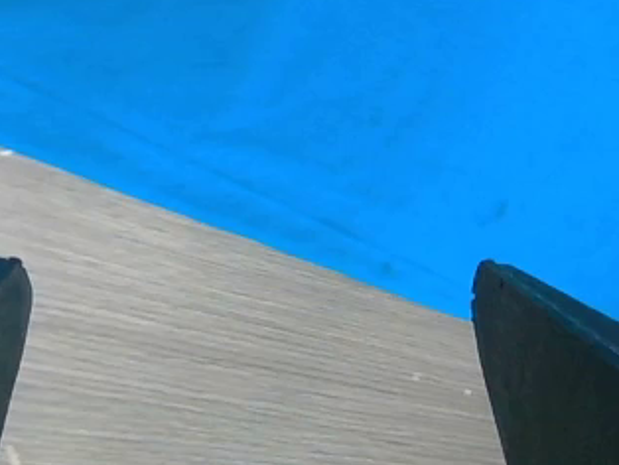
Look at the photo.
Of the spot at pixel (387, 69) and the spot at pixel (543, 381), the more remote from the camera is the spot at pixel (387, 69).
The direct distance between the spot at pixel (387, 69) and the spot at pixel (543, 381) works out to 7 inches.
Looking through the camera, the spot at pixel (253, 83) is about 10 inches away.
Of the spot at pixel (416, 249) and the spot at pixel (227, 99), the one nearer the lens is the spot at pixel (227, 99).
